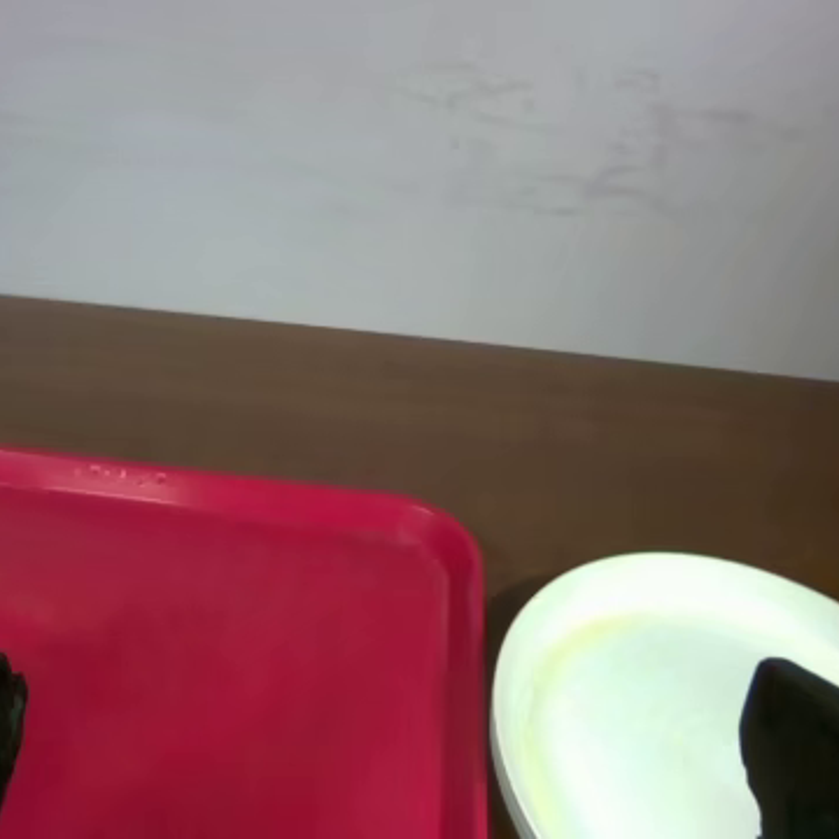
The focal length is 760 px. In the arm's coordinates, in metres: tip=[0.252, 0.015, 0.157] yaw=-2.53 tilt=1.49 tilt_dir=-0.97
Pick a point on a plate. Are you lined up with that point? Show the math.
Plate: at (691, 686)
Where the gripper would land, going straight down: below the image
Offset right in the image ≈ 0.140 m
Offset up in the image ≈ 0.152 m
Image right, in the arm's axes = (cos(yaw), sin(yaw)) = (cos(-2.53), sin(-2.53)) = (-0.819, -0.574)
Image up, in the arm's axes = (-sin(yaw), cos(yaw)) = (0.574, -0.819)
Move = offset right * image right + offset up * image up = 0.140 * (-0.819, -0.574) + 0.152 * (0.574, -0.819) = (-0.027, -0.205) m
New position = tip + move = (0.252, 0.015) + (-0.027, -0.205) = (0.225, -0.190) m
Length of the move = sqrt((-0.027)^2 + (-0.205)^2) = 0.207 m
Lined up (within 0.02 m)? 0.207 >= 0.02, so no
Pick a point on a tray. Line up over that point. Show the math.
Tray: at (82, 630)
Where the gripper would land, going straight down: below the image
Offset right in the image ≈ -0.115 m
Offset up in the image ≈ 0.170 m
Image right, in the arm's axes = (cos(yaw), sin(yaw)) = (cos(-2.53), sin(-2.53)) = (-0.819, -0.574)
Image up, in the arm's axes = (-sin(yaw), cos(yaw)) = (0.574, -0.819)
Move = offset right * image right + offset up * image up = -0.115 * (-0.819, -0.574) + 0.170 * (0.574, -0.819) = (0.192, -0.073) m
New position = tip + move = (0.252, 0.015) + (0.192, -0.073) = (0.444, -0.058) m
Length of the move = sqrt(0.192^2 + (-0.073)^2) = 0.205 m
Lined up before moving (within 0.02 m)? 0.205 >= 0.02, so no
